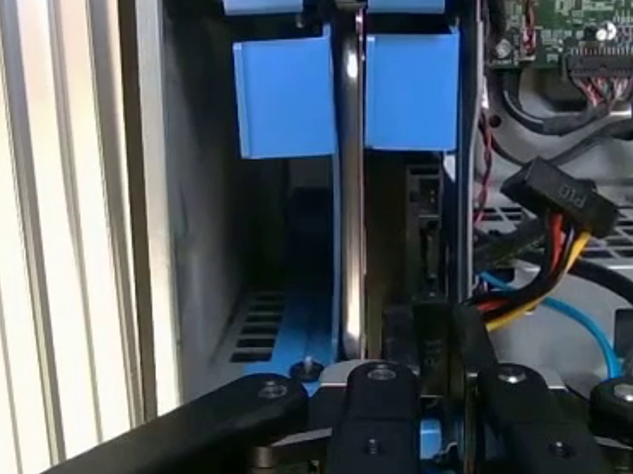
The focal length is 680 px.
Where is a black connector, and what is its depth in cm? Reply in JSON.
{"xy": [539, 187], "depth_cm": 15.3}
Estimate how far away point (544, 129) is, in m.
0.294
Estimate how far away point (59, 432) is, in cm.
33.2
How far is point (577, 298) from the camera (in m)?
0.222
